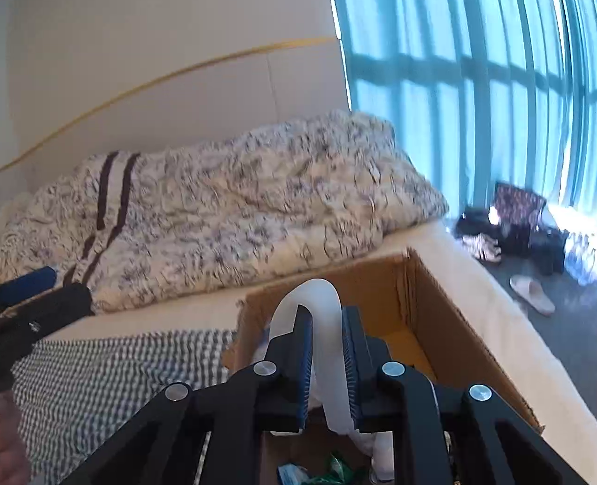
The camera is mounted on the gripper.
Estimate depth: the spot at pixel (464, 109). Use metres.
Answer:
Approximately 1.215 meters
Estimate depth: the spot at pixel (127, 112). Use metres.
Answer:
Approximately 1.108 meters
Estimate depth: the spot at pixel (446, 48). Use metres.
Answer:
Approximately 1.051 meters
Estimate depth: the spot at pixel (183, 55). Use metres.
Answer:
Approximately 1.016 meters
